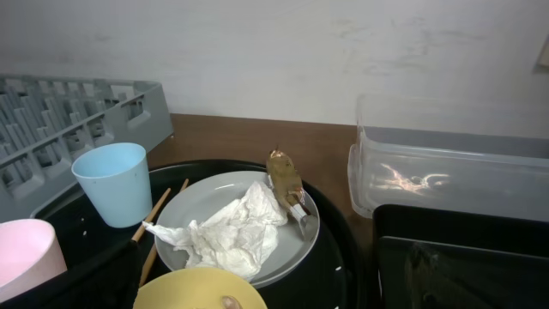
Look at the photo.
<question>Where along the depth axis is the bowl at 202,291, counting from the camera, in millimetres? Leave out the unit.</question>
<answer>234</answer>
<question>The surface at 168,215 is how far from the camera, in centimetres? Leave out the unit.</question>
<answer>34.1</answer>
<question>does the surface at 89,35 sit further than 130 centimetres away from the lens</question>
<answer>no</answer>
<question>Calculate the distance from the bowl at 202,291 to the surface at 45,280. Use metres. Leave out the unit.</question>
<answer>0.118</answer>
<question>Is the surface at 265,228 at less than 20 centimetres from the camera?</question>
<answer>no</answer>
